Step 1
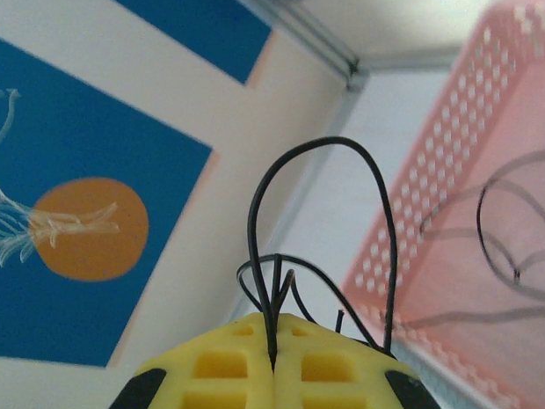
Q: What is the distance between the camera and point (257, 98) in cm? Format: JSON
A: {"estimate_cm": 55}
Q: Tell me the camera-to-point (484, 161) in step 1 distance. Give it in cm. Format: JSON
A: {"estimate_cm": 32}
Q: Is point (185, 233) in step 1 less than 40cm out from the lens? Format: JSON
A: {"estimate": false}
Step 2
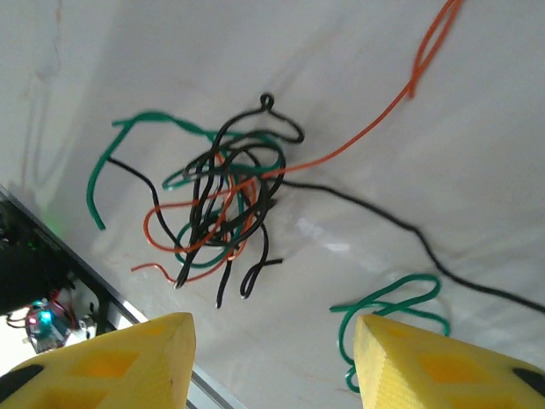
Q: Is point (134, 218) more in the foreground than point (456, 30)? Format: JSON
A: {"estimate": false}
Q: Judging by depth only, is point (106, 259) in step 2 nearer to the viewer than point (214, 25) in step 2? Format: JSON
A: {"estimate": false}
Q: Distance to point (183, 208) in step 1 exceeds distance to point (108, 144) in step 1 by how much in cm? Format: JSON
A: {"estimate_cm": 7}
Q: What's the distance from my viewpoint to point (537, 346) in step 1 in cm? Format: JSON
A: {"estimate_cm": 25}
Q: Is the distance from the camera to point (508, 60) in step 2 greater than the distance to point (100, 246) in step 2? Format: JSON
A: {"estimate": false}
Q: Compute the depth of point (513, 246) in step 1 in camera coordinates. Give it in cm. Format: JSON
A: {"estimate_cm": 28}
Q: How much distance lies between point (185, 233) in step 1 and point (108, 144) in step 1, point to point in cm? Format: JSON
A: {"estimate_cm": 18}
